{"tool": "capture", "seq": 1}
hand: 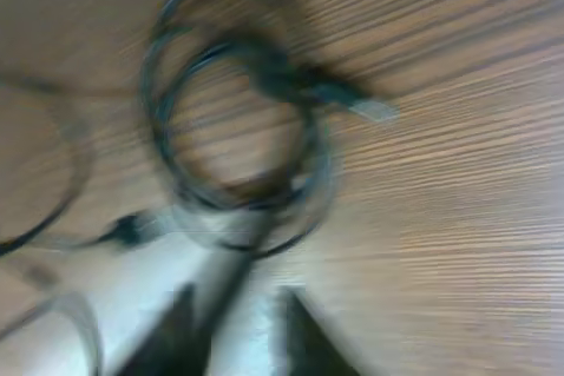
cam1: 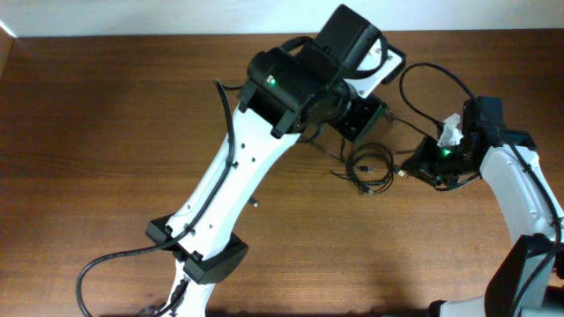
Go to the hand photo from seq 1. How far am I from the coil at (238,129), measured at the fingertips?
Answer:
About 0.111 m.
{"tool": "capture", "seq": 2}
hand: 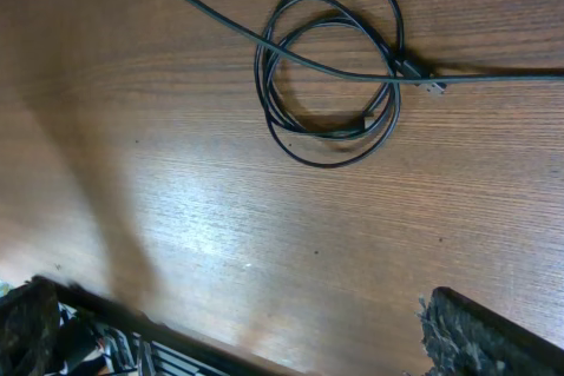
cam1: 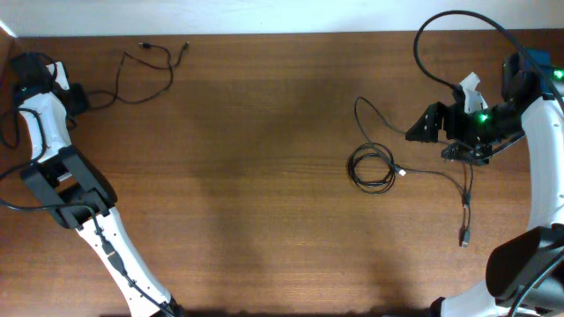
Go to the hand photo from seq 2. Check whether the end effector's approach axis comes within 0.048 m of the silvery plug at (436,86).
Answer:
Nope.
